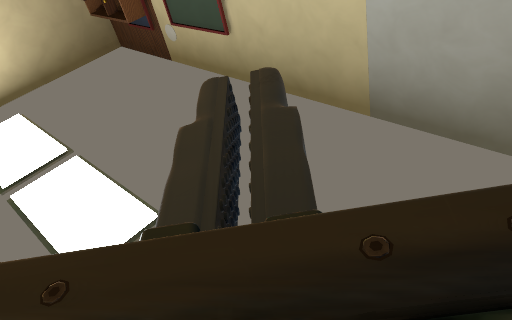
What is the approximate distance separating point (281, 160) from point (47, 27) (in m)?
7.666

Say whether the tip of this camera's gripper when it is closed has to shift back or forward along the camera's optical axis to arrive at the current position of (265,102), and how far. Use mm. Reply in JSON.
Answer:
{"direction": "back", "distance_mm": 27}

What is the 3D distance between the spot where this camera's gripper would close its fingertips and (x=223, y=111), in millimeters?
27

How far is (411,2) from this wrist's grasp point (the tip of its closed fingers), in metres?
3.587

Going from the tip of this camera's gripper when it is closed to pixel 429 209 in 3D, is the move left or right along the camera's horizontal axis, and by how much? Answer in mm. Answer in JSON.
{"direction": "right", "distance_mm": 31}

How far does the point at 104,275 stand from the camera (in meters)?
0.066

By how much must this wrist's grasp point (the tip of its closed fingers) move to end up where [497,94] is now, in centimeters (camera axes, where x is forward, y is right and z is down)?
(306.4, 189.8, -49.0)

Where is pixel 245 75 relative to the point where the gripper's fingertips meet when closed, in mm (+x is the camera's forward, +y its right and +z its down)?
(5254, -134, -1091)

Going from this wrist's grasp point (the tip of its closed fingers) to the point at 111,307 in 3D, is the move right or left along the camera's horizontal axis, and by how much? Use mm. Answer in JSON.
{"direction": "left", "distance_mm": 17}

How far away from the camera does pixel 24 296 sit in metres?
0.066

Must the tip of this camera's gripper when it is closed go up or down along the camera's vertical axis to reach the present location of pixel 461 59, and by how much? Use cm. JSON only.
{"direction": "up", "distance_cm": 77.5}

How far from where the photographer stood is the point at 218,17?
5.044m

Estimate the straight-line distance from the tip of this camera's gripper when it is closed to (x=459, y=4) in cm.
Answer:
344.3

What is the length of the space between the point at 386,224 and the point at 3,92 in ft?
25.098

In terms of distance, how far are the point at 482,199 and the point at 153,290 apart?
5.2cm

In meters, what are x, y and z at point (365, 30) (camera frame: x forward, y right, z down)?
(3.726, 0.995, -1.177)

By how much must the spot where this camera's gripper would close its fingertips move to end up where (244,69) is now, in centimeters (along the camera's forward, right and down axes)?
(519.4, -14.6, -115.7)

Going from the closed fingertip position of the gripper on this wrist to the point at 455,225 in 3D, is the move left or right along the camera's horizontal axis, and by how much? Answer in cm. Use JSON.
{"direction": "right", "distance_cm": 3.3}

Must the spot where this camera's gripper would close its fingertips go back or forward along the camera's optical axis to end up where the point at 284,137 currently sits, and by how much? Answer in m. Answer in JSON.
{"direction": "back", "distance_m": 0.043}

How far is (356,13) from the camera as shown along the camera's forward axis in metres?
3.691
